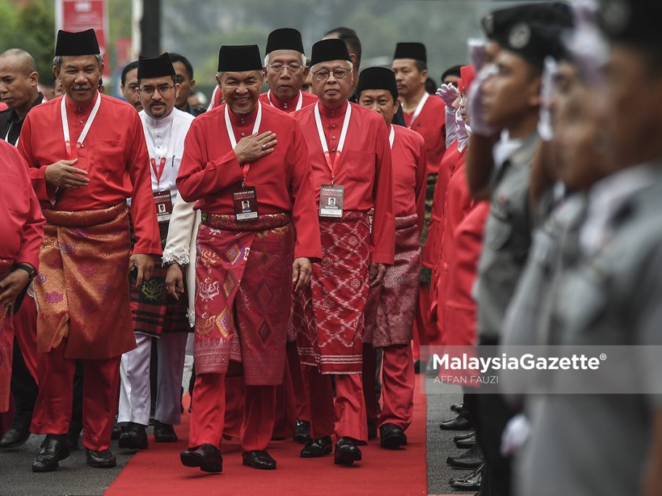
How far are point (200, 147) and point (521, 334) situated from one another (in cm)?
756

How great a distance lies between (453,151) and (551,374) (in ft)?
30.0

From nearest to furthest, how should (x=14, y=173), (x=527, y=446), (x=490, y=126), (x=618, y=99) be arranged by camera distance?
(x=618, y=99) < (x=527, y=446) < (x=490, y=126) < (x=14, y=173)

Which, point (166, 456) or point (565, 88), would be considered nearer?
point (565, 88)

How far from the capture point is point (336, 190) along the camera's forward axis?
12804 mm

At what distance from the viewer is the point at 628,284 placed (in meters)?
3.59

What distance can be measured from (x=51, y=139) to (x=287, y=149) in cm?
130

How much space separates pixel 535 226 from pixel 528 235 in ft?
0.37

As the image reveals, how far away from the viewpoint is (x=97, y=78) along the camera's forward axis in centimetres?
1285

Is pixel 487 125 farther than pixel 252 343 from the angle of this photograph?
No

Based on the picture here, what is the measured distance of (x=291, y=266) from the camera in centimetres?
1237

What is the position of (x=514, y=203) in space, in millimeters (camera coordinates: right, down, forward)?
(485, -117, 6207)

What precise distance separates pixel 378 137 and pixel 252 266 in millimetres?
1417

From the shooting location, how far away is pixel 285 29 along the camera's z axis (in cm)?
1428

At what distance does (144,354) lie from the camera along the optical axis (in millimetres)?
13869

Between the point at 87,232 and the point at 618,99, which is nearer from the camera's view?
the point at 618,99

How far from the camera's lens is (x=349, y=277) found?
1272 cm

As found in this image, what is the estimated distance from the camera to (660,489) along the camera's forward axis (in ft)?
11.5

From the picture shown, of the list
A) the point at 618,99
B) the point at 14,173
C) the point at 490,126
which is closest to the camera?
the point at 618,99

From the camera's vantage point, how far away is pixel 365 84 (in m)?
14.8

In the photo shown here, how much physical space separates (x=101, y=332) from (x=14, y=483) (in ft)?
3.71

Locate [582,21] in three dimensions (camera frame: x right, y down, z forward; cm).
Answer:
(46, -41, 425)

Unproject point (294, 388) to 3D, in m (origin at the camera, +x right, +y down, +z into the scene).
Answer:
(-0.22, 0.85, 14.25)
